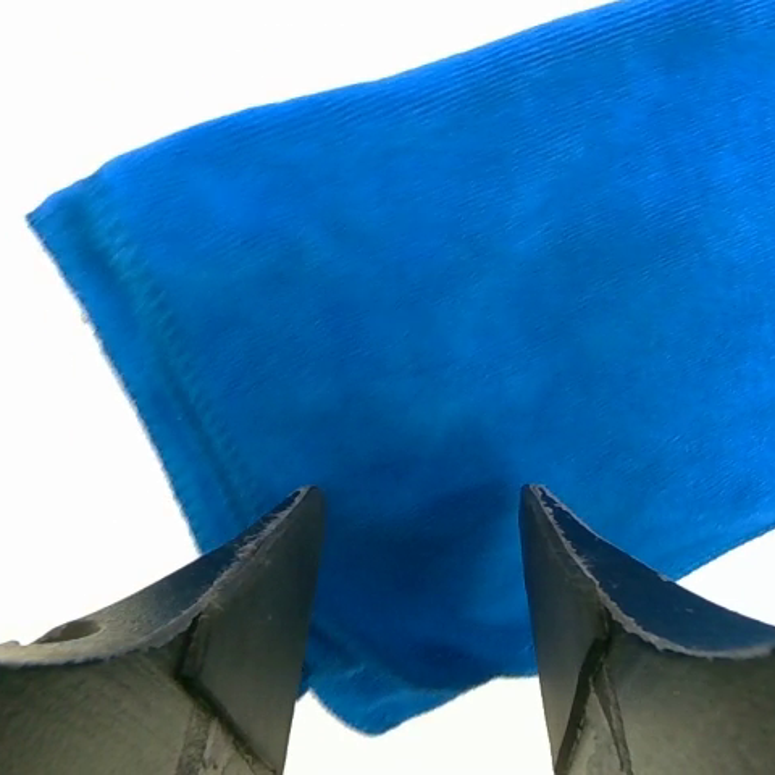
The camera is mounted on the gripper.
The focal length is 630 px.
The horizontal offset in the image from the tool tip to the blue cloth at (x=628, y=254) is fifty-three millimetres right.
In the pointing direction, the distance still to close between the jaws and the blue cloth at (x=628, y=254) is fifty-six millimetres.
